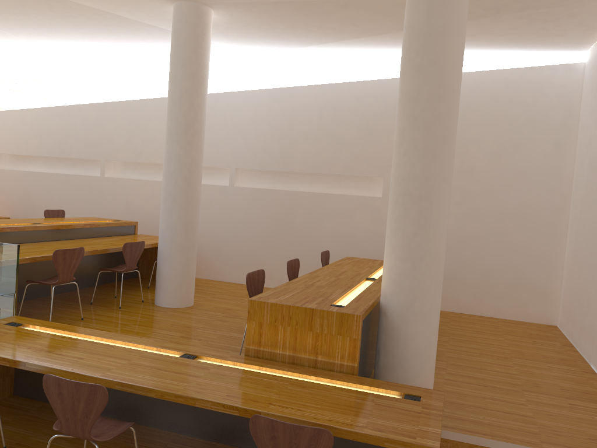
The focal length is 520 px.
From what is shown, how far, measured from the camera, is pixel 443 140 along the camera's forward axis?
3.48 meters

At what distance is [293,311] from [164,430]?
1.27 m

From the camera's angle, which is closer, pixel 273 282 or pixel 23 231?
pixel 23 231

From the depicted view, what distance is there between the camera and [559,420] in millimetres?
3324

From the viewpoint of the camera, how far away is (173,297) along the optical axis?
5600mm

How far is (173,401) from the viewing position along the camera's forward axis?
271 cm

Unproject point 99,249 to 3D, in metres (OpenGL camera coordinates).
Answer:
(-2.06, -0.26, -5.36)

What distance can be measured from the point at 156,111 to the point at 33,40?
2.03m

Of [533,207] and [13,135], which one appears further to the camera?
[13,135]

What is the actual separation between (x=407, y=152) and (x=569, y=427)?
2017 mm

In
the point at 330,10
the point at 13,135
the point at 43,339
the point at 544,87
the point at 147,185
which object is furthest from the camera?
the point at 13,135

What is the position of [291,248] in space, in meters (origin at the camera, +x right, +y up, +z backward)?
(-0.10, -0.34, -7.17)

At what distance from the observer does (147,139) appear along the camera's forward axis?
307 inches

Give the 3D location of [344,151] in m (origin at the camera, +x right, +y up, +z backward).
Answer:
(0.61, 0.96, -6.91)

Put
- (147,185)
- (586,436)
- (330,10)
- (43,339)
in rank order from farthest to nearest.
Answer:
1. (147,185)
2. (330,10)
3. (43,339)
4. (586,436)

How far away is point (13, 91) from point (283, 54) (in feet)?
15.9

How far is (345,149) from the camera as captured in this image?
6.90 metres

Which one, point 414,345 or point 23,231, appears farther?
point 23,231

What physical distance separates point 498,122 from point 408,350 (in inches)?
153

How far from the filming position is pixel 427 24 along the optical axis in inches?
136

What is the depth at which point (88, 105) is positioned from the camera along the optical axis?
8.09 m

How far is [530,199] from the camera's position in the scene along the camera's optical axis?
625 cm

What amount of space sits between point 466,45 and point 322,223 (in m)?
2.82
